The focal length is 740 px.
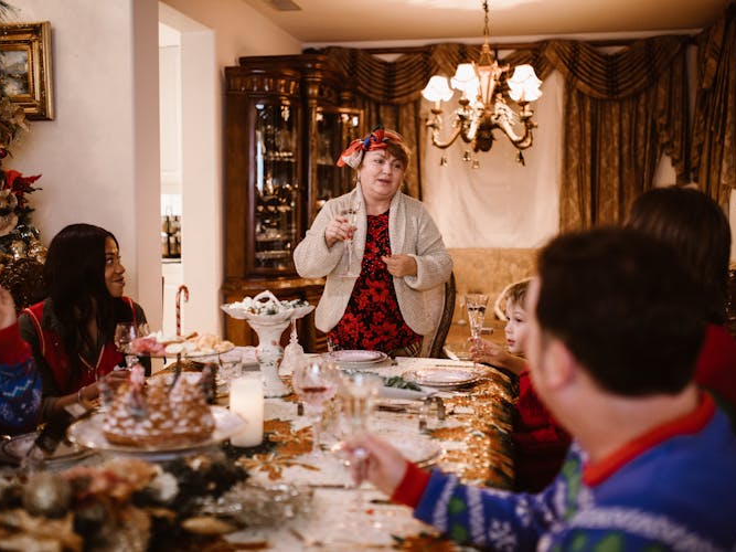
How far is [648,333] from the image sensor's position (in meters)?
0.84

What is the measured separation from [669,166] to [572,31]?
143 centimetres

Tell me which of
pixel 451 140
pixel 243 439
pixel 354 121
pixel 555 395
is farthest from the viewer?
pixel 354 121

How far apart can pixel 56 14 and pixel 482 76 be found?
2355 millimetres

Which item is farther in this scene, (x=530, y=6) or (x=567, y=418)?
(x=530, y=6)

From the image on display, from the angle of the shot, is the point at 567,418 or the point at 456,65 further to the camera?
the point at 456,65

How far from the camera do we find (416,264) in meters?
3.04

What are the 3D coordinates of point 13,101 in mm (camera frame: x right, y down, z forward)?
(-1690, -835, 3538)

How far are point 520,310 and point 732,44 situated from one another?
383 centimetres

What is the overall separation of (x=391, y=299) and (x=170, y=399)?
1.77m

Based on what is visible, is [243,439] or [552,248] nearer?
[552,248]

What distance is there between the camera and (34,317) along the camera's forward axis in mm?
2216

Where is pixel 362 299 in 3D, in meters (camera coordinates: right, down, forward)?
(-0.02, 0.10, 3.10)

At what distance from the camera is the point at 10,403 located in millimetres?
1696

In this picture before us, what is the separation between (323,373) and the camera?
5.37 ft

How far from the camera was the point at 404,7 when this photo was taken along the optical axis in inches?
212

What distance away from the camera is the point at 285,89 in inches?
198

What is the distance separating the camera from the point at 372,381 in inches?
56.9

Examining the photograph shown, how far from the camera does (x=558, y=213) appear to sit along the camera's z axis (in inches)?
256

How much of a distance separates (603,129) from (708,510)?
6.00m

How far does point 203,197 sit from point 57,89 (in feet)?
4.90

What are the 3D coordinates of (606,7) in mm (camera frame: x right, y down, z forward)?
(1727, -1947, 5370)

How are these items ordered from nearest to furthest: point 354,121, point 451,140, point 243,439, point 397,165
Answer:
1. point 243,439
2. point 397,165
3. point 451,140
4. point 354,121
